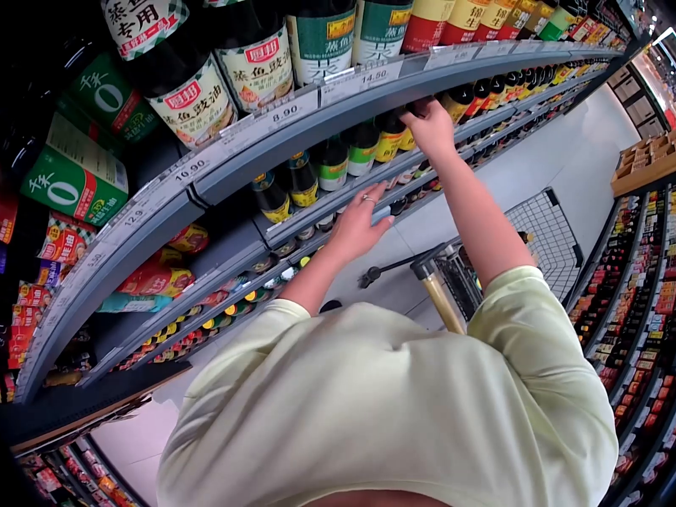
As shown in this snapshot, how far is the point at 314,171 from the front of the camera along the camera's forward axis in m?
0.44

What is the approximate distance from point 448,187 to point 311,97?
219 mm

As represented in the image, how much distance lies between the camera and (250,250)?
1.730 ft

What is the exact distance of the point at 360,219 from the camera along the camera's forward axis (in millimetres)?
403

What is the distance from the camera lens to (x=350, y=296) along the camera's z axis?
1.37 meters

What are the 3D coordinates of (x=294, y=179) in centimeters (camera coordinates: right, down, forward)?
(-7.6, -12.6, 42.9)

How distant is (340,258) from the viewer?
1.314ft

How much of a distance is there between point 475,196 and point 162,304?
63.0 centimetres

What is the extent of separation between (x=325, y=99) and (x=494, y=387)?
0.31 meters

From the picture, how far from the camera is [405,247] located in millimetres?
1423

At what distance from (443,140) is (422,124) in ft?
0.13

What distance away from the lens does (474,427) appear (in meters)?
0.14

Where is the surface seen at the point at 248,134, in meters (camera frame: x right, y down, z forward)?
(-0.083, -0.109, 0.210)

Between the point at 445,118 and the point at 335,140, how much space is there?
0.18 meters

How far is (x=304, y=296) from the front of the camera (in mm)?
376

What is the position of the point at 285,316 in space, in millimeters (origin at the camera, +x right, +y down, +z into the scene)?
(-74, 87, 348)

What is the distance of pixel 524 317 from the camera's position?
8.63 inches
